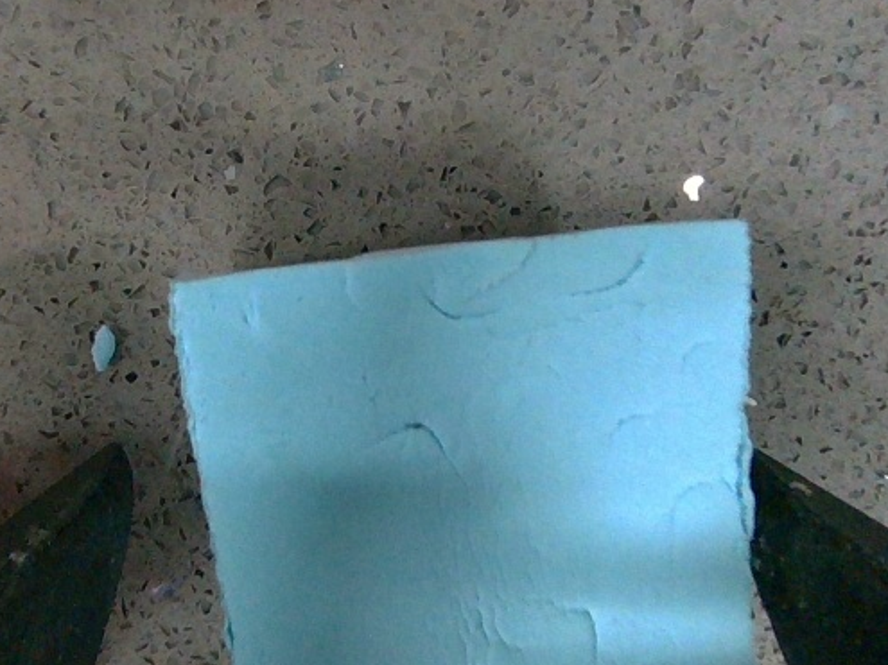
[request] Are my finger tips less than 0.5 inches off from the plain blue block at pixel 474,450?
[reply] Nope.
